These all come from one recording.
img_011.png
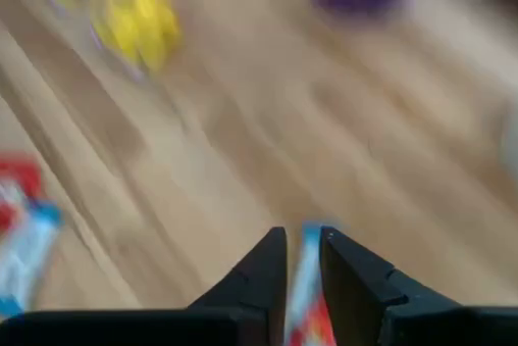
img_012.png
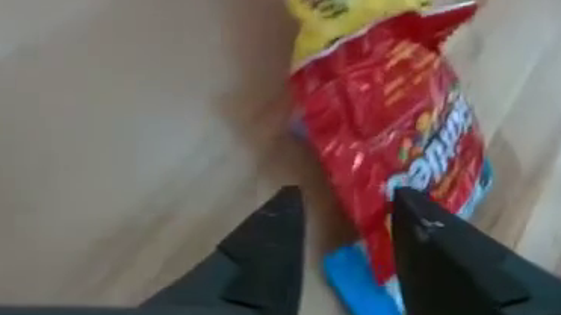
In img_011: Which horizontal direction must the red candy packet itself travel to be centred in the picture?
Right.
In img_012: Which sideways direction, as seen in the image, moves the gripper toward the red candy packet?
Right.
